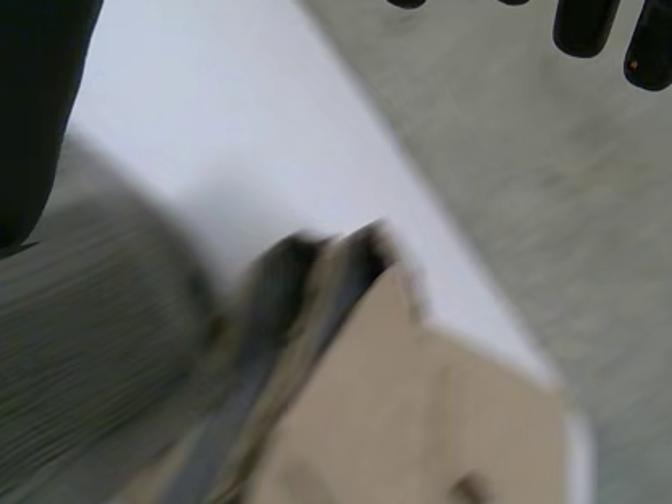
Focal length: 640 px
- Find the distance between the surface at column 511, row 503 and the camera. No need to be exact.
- 306 mm.
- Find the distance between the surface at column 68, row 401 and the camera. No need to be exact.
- 228 mm.
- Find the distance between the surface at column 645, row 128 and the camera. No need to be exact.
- 529 mm.
